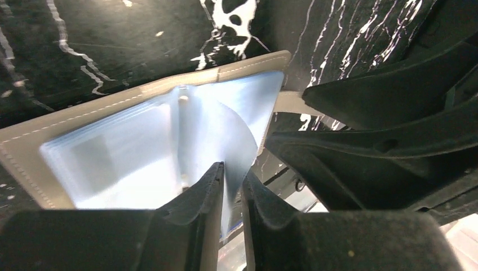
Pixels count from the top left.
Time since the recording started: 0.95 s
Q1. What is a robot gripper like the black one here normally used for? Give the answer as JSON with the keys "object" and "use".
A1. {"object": "black gripper", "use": "grasping, holding and moving things"}

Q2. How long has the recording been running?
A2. The recording has been running for 0.95 s.

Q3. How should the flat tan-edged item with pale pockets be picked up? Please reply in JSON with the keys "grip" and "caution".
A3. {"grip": "pinch it gently by an edge", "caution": "avoid bending it or pulling at the pale pockets"}

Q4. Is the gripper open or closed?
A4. It looks partly open.

Q5. Is the card holder @ (113, 147) sitting left or right of the fingertips?
A5. Left.

